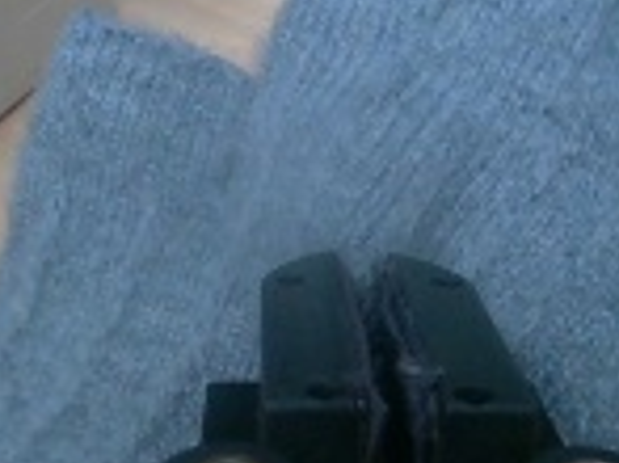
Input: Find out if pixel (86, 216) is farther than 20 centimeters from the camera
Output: no
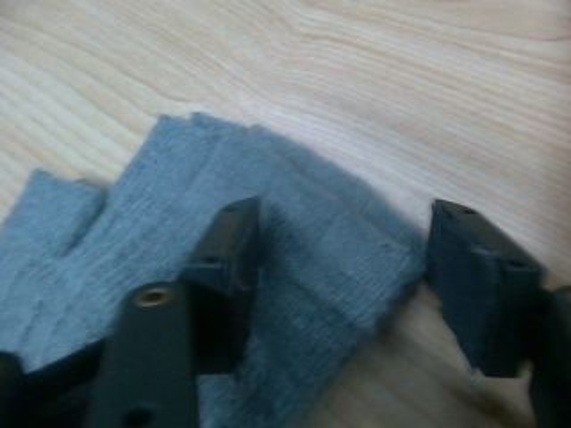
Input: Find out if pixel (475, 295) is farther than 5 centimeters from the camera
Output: yes
